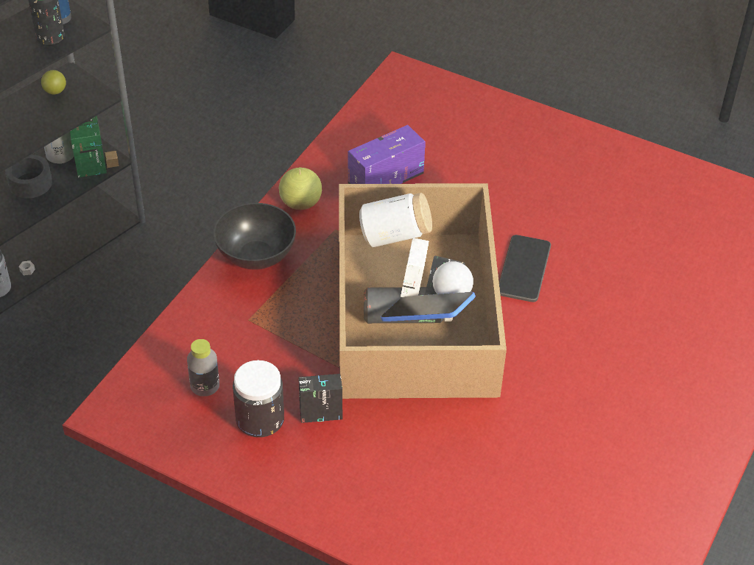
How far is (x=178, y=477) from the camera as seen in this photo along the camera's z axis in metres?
2.15

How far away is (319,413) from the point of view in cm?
221.0

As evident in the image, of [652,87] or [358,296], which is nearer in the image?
[358,296]

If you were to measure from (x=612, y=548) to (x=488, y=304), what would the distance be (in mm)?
480

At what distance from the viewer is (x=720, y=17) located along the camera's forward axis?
4222mm

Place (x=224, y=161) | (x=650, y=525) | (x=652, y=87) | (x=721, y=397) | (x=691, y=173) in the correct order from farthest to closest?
(x=652, y=87) → (x=224, y=161) → (x=691, y=173) → (x=721, y=397) → (x=650, y=525)

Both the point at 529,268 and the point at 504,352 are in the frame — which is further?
the point at 529,268

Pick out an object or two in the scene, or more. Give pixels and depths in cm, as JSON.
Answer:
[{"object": "ball", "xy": [452, 278], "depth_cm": 226.7}, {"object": "bottle", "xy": [202, 368], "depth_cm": 220.7}]

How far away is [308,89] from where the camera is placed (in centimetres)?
395.6

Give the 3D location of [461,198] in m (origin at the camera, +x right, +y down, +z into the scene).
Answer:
(0.148, -0.148, 2.447)

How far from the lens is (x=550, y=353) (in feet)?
7.65

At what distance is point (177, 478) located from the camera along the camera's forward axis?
214.6 cm

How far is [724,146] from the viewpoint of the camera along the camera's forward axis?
12.535ft

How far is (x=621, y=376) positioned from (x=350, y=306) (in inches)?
18.62

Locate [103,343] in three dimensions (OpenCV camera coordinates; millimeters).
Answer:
(-648, 146, 3300)

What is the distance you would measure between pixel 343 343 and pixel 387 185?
370mm

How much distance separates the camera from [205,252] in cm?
351.0

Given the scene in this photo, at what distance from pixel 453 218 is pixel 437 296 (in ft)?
0.84
